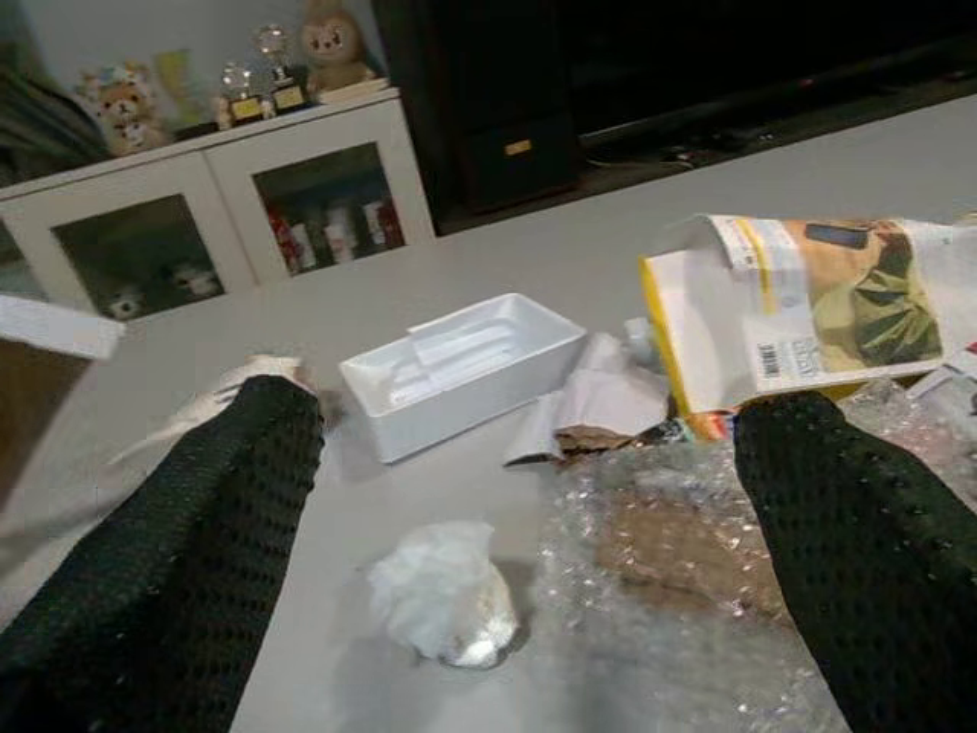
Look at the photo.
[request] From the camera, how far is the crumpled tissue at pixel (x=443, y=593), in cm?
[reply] about 21.9 cm
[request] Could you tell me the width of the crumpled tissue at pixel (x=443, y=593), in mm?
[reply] about 50 mm
